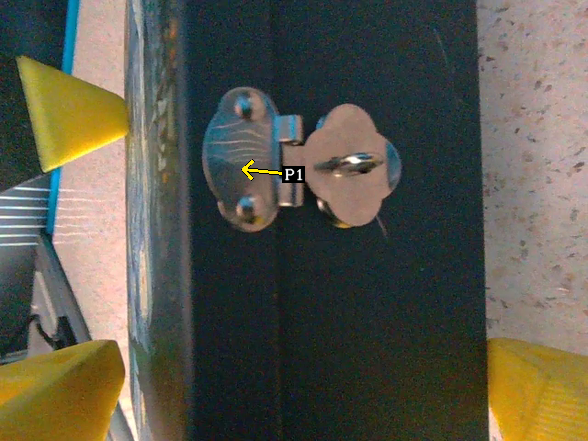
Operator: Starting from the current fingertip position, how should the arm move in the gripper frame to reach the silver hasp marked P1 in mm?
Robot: 10mm to the left; 53mm up; 9mm back
